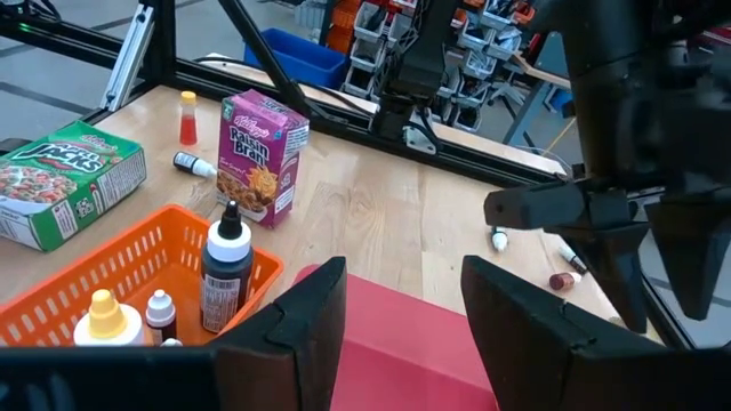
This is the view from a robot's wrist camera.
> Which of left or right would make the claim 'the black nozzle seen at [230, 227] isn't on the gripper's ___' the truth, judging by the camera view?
right
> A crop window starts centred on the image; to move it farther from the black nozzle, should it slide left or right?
right
